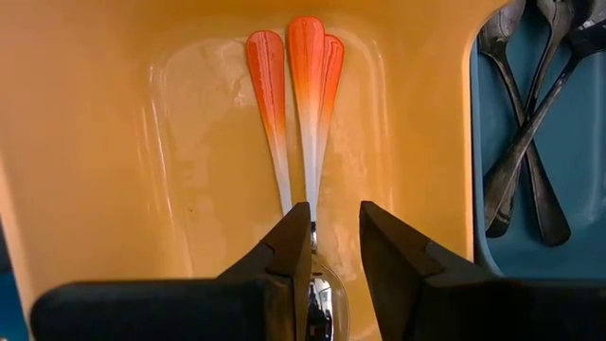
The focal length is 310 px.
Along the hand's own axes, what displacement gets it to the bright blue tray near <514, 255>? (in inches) right 4.7 inches / down 2.3 inches / forward 2.5 inches
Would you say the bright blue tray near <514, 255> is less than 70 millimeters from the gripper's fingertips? no
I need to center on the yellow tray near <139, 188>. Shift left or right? left
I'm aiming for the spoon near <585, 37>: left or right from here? right
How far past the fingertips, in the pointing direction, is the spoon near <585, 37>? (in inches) approximately 3.5 inches
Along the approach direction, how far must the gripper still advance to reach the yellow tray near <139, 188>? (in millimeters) approximately 30 millimeters
